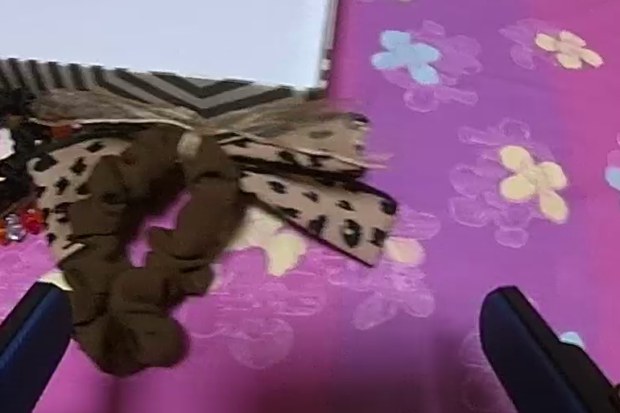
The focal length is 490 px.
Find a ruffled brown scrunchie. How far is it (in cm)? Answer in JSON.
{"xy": [121, 306], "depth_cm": 14.2}
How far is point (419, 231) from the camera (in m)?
0.178
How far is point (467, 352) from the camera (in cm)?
14.8
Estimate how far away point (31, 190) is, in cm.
18.1
